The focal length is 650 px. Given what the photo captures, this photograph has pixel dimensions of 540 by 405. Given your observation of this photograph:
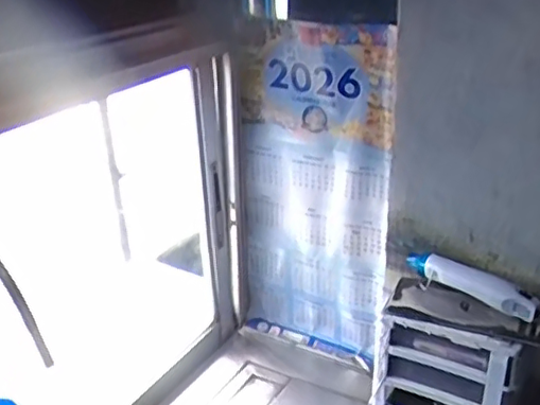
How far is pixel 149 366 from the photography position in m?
1.557

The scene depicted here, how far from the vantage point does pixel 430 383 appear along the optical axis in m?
1.005

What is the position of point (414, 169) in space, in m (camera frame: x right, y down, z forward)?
(0.236, -0.055, 1.061)

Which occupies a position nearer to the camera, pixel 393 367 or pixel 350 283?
pixel 393 367

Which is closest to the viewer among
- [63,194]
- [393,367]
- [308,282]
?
[393,367]

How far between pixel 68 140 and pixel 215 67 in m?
0.558

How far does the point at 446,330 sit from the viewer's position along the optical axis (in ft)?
3.156

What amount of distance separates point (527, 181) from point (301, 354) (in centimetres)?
58.0

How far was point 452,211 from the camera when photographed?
1092mm

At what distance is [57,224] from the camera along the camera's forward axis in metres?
1.730

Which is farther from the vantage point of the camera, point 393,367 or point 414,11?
point 393,367

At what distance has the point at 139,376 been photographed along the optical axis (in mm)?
1577

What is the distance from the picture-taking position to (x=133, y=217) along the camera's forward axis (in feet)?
5.460

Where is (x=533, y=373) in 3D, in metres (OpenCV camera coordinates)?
(0.416, 0.271, 1.025)

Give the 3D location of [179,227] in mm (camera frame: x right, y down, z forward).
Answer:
(-227, 63, 1643)

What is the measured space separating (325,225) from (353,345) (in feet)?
0.838

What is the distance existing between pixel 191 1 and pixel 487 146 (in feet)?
1.888

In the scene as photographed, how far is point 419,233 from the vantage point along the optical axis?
1.068 m

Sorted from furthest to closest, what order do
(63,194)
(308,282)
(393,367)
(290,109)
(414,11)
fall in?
1. (63,194)
2. (308,282)
3. (290,109)
4. (393,367)
5. (414,11)

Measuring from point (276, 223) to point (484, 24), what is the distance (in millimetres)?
594

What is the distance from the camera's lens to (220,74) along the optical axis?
1170mm

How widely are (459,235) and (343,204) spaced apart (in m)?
0.232

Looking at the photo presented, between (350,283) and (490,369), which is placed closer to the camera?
(490,369)
